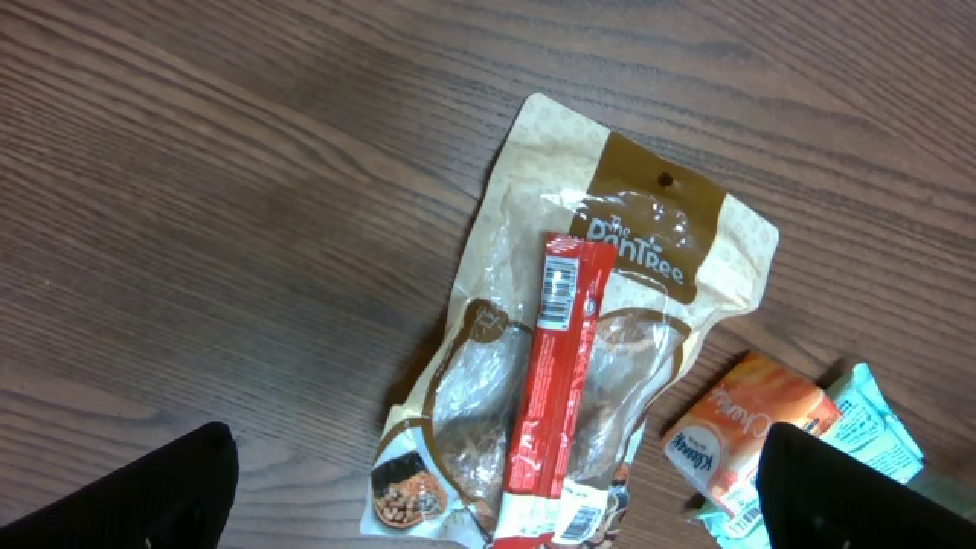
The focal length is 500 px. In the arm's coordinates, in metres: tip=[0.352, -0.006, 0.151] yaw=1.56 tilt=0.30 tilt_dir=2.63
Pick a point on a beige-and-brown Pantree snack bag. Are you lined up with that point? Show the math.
Beige-and-brown Pantree snack bag: pixel (581, 185)
Going straight down, the gripper lands at: (442, 281)
Gap right in the image: about 0.063 m
Gap up in the image: about 0.049 m
Image right, in the arm's axes = (cos(yaw), sin(yaw)) = (cos(1.56), sin(1.56)) = (0.011, 1.000)
Image up, in the arm's axes = (-sin(yaw), cos(yaw)) = (-1.000, 0.011)
Move = gap right * image right + gap up * image up = 0.063 * (0.011, 1.000) + 0.049 * (-1.000, 0.011) = (-0.048, 0.064) m
Target = tip + move = (0.352, -0.006) + (-0.048, 0.064) = (0.304, 0.058) m
Distance to move = sqrt((-0.048)^2 + 0.064^2) = 0.080 m
Lined up (within 0.02 m)? 0.080 >= 0.02, so no
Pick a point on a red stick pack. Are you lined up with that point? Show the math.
Red stick pack: pixel (577, 258)
Going straight down, the gripper lands at: (442, 281)
Gap right in the image: about 0.058 m
Gap up in the image: about 0.017 m
Image right, in the arm's axes = (cos(yaw), sin(yaw)) = (cos(1.56), sin(1.56)) = (0.011, 1.000)
Image up, in the arm's axes = (-sin(yaw), cos(yaw)) = (-1.000, 0.011)
Move = gap right * image right + gap up * image up = 0.058 * (0.011, 1.000) + 0.017 * (-1.000, 0.011) = (-0.016, 0.058) m
Target = tip + move = (0.352, -0.006) + (-0.016, 0.058) = (0.336, 0.052) m
Distance to move = sqrt((-0.016)^2 + 0.058^2) = 0.060 m
Lined up (within 0.02 m)? 0.060 >= 0.02, so no
